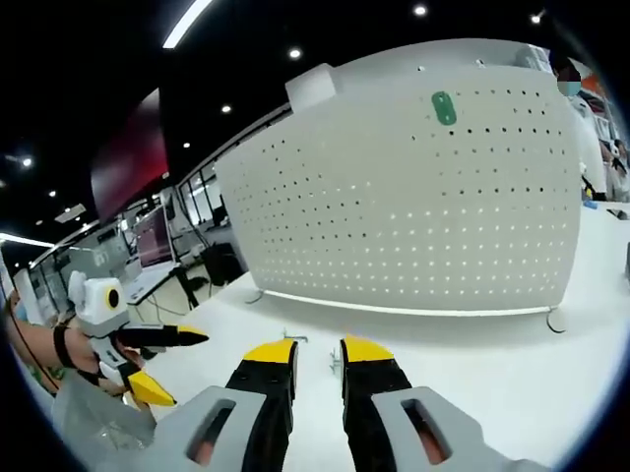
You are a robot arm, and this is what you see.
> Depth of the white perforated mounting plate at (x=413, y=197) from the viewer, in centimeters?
~25.6 cm
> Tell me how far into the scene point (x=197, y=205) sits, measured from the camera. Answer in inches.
~222.4 in
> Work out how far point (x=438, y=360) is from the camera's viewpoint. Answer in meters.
~0.219 m
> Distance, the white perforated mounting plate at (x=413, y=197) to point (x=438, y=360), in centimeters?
~23.1 cm
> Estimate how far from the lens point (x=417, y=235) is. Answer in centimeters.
~27.4 cm
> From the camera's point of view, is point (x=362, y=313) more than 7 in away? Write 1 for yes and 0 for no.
1
